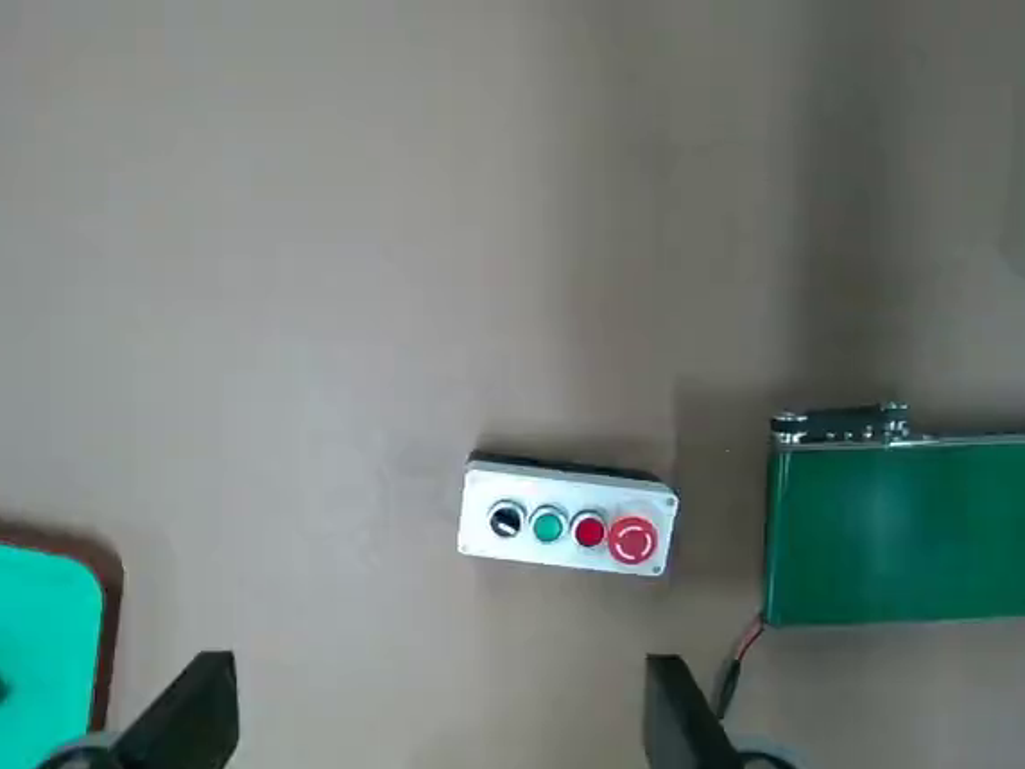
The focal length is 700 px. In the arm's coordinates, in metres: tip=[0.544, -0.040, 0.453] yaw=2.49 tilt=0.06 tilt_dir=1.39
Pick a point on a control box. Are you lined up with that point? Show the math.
Control box: pixel (565, 515)
Going straight down, the gripper lands at: (468, 404)
Error right in the picture ≈ 0.077 m
Error up in the picture ≈ -0.081 m
Picture right, in the arm's axes = (cos(yaw), sin(yaw)) = (cos(2.49), sin(2.49)) = (-0.795, 0.606)
Picture up, in the arm's axes = (-sin(yaw), cos(yaw)) = (-0.606, -0.795)
Move = error right * picture right + error up * picture up = 0.077 * (-0.795, 0.606) + (-0.081) * (-0.606, -0.795) = (-0.012, 0.111) m
New position = tip + move = (0.544, -0.040) + (-0.012, 0.111) = (0.532, 0.071) m
Length of the move = sqrt((-0.012)^2 + 0.111^2) = 0.112 m
Lined up (within 0.02 m)? 0.112 >= 0.02, so no
